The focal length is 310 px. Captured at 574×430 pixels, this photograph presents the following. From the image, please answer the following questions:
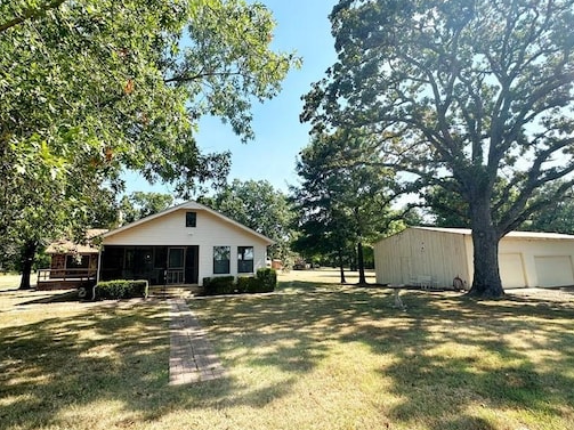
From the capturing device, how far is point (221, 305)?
12458 millimetres

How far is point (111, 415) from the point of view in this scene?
3.72 metres

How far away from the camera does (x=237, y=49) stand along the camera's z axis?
714cm

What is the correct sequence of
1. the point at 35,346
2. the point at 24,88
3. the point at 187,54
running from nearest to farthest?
the point at 24,88 < the point at 35,346 < the point at 187,54

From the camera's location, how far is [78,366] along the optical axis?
539 cm

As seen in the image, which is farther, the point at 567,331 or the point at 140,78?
the point at 567,331

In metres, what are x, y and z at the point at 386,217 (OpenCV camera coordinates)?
(7.24, 0.15, 23.69)

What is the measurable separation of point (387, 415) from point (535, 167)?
14.3m

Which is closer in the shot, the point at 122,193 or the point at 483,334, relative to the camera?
the point at 483,334

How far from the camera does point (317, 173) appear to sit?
2220cm

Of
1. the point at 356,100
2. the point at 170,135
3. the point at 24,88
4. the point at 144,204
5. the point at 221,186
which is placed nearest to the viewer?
the point at 24,88

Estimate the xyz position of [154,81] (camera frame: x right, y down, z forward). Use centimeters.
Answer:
(-223, -223, 510)

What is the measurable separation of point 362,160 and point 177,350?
1334 centimetres

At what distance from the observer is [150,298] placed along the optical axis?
14439mm

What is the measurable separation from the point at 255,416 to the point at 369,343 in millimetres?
3688

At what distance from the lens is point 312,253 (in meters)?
25.5

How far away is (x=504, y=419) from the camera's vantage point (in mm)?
3697

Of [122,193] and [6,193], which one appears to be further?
[122,193]

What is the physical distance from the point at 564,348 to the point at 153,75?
29.5ft

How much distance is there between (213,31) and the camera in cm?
701

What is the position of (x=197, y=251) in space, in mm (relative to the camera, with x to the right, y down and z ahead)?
(-5145, 2074, 17730)

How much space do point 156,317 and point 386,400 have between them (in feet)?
26.2

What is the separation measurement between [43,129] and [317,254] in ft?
77.1
